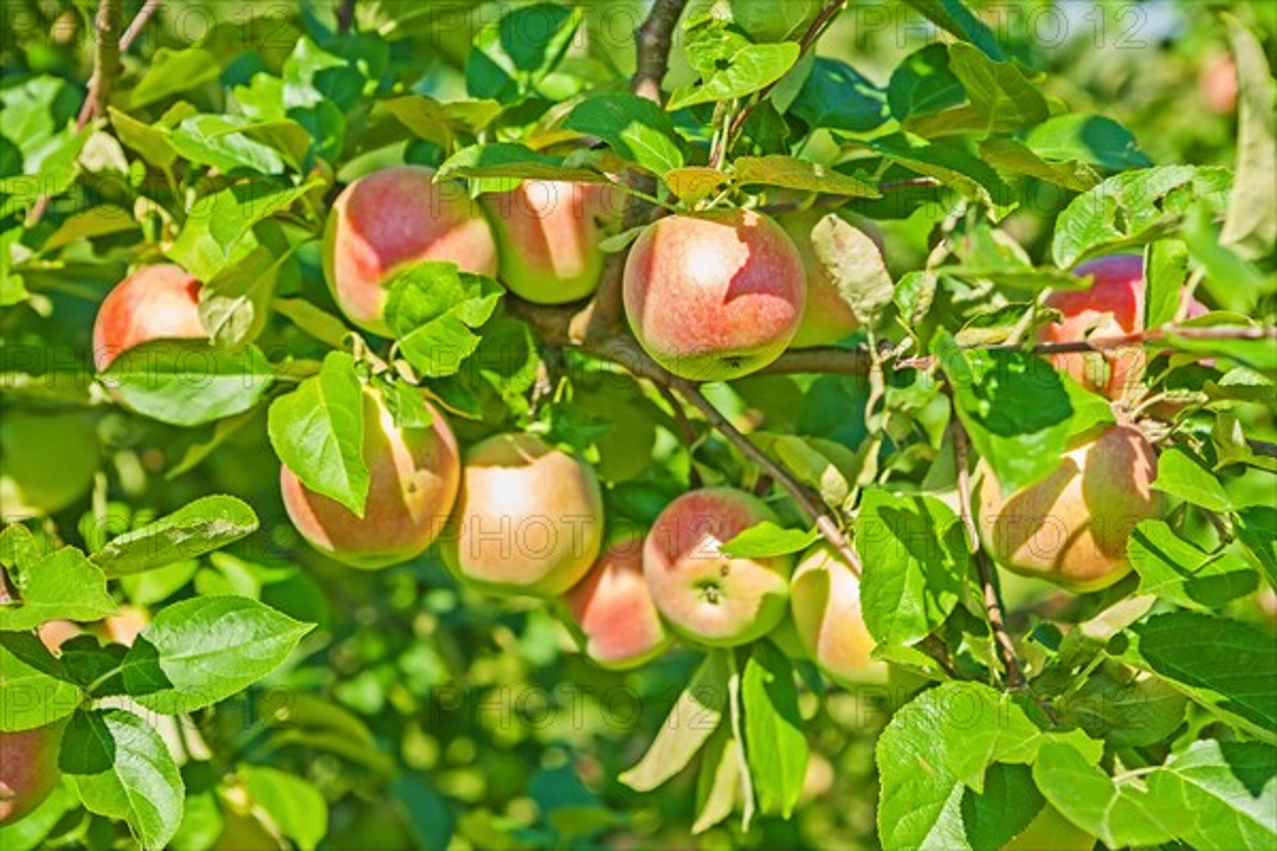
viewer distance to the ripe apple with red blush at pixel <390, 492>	96 cm.
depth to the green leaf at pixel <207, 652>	88 cm.
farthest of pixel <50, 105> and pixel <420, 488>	Pixel <50, 105>.
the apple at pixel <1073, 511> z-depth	90 cm.
